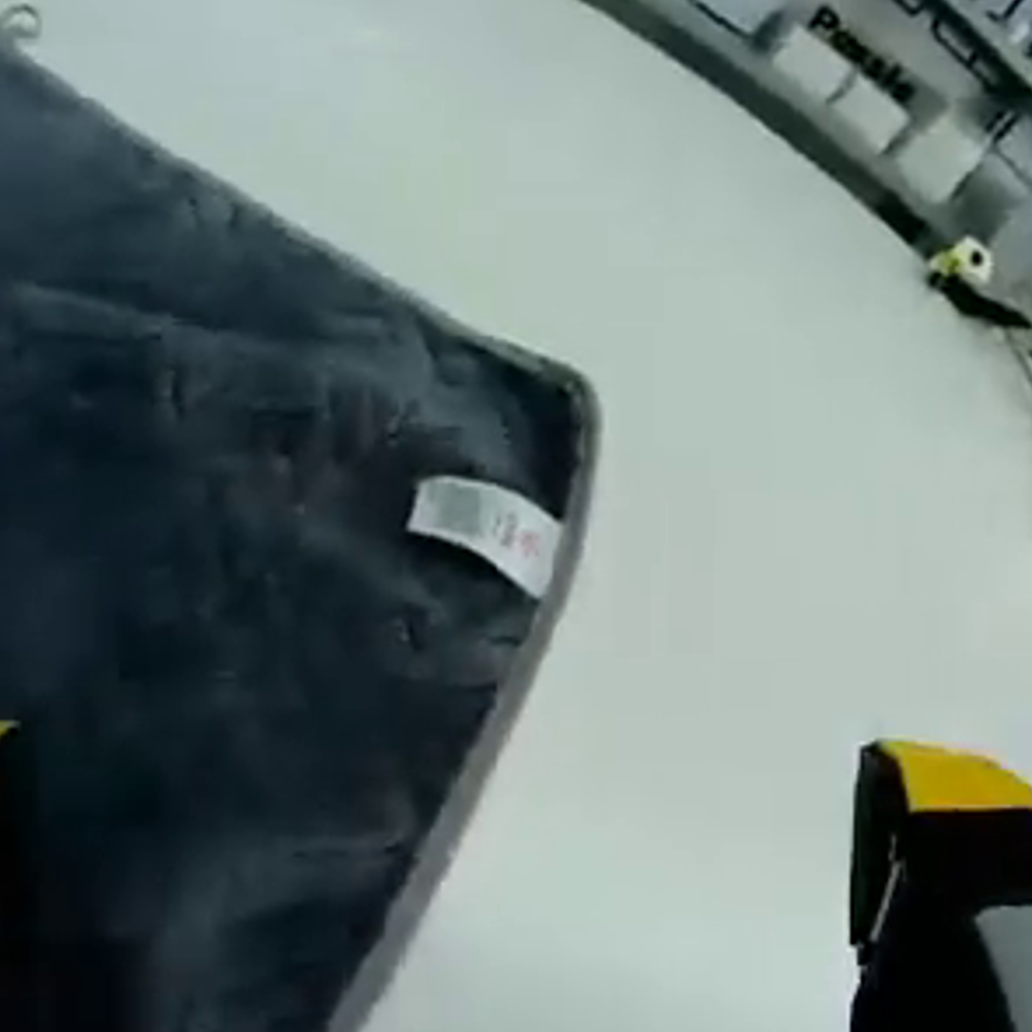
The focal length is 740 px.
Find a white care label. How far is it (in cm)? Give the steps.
Position in the image: (491, 519)
Edge pixels: (422, 490), (555, 560)
Span in the image = √((555 - 422)² + (560 - 490)²) = 150 px
Physical span ≈ 4.9 cm
Distance from the camera = focal length × physical span / span in the image = 740 × 4.9 / 150 = 24.2 cm
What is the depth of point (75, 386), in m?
0.197
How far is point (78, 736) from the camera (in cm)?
14.1
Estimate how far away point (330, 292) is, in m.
0.268
